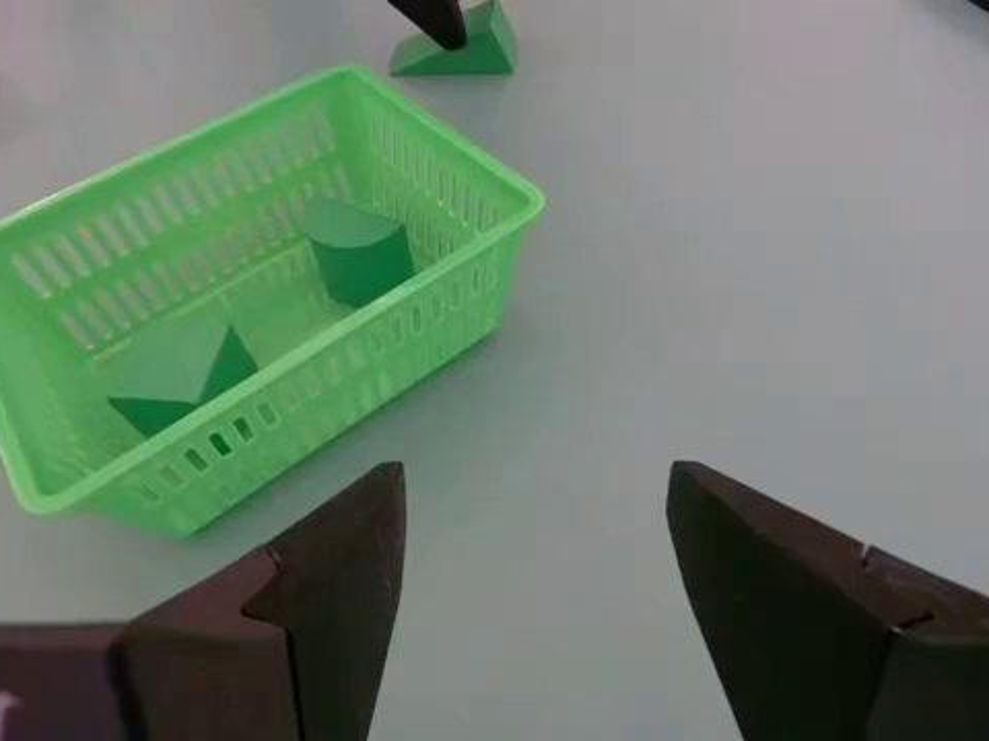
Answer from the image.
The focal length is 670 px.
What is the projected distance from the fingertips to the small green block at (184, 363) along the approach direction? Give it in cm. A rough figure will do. 9
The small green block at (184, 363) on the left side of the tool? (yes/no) Yes.
